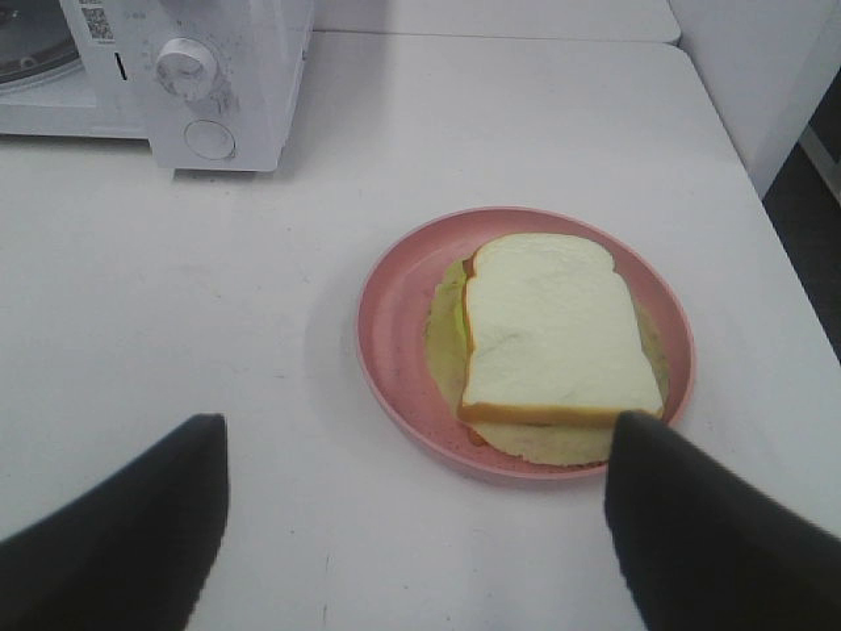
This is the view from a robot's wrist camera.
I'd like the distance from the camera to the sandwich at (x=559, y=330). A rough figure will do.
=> around 38 cm
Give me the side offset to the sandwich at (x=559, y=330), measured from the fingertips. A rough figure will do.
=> right: 8 cm
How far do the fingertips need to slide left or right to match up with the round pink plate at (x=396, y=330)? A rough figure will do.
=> left: 1 cm
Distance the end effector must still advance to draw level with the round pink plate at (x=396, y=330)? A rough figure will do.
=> around 29 cm
